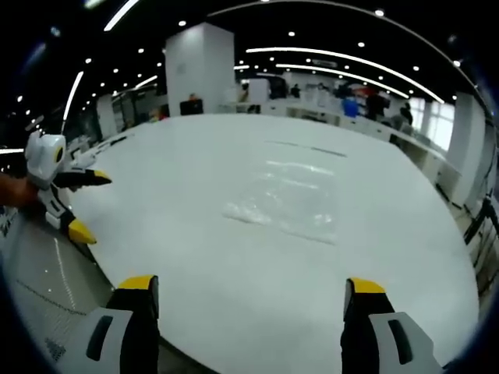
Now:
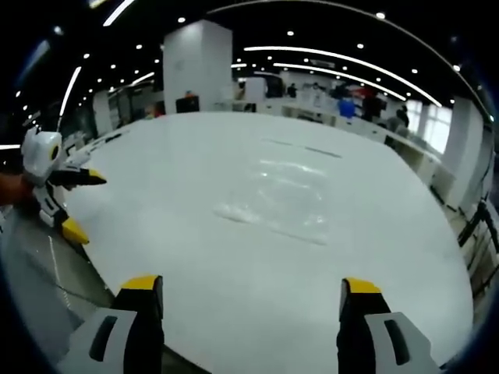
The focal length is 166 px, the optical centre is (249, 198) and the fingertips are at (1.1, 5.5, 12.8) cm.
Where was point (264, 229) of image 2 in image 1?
[271, 230]
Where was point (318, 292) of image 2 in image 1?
[324, 292]
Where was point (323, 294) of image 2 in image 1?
[328, 294]
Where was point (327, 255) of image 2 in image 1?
[334, 254]
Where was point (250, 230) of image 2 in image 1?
[258, 230]
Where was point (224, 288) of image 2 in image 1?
[230, 289]
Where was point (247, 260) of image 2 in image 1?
[255, 261]
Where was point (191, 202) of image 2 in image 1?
[197, 204]
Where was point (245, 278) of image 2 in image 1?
[252, 279]
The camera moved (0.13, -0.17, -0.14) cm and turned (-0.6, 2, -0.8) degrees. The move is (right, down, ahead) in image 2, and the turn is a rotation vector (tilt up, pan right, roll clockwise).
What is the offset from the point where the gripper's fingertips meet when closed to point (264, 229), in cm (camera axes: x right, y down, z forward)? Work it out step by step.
Match in image 1: (271, 230)
Lens distortion: small
With the camera's turn undone = (271, 230) rotated by (0.6, -2, 0.8) degrees = (265, 228)
Parallax in x = 265 − 264 = 1 px, too small to triangulate
Depth ≈ 22.9 cm
Right of the camera = (x − centre x) × depth / focal length = (264 − 249) × 22.9 / 166 = 2.1 cm
Down from the camera = (y − centre y) × depth / focal length = (229 − 198) × 22.9 / 166 = 4.3 cm
Offset = (right, down, depth) − fingertips = (2.1, 4.3, 22.9) − (1.1, 5.5, 12.8) = (1.0, -1.2, 10.1) cm
Would closing now pinch that exact spot? no
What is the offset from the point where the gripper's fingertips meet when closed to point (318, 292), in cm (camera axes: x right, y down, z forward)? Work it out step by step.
Match in image 1: (324, 292)
Lens distortion: too large to triangulate
Depth ≈ 15.2 cm
Right of the camera ≈ 7.7 cm
Down from the camera ≈ 10.6 cm
Offset = (right, down, depth) − fingertips = (7.7, 10.6, 15.2) − (1.1, 5.5, 12.8) = (6.6, 5.1, 2.4) cm
Would closing now pinch that exact spot? no
